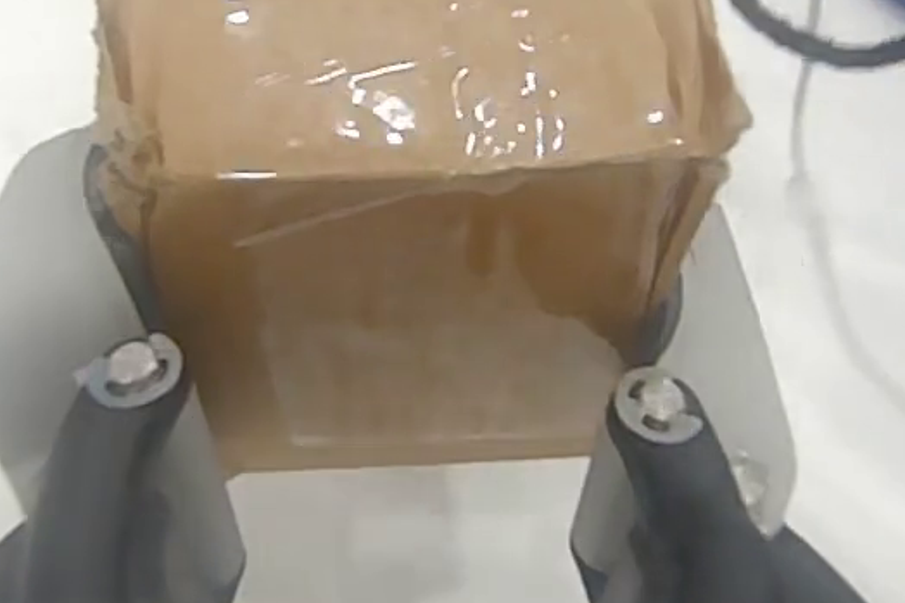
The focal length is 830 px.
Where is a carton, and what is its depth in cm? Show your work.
Position in the image: (408, 26)
Endpoints: (94, 134), (741, 134)
Span in pixels = 741 - 94 = 647 px
True span: about 7.5 cm
Depth = focal length * true span / span in pixels = 830 * 7.5 / 647 = 9.6 cm
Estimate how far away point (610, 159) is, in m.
0.093
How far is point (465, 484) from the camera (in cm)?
21.4
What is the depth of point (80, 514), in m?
0.078
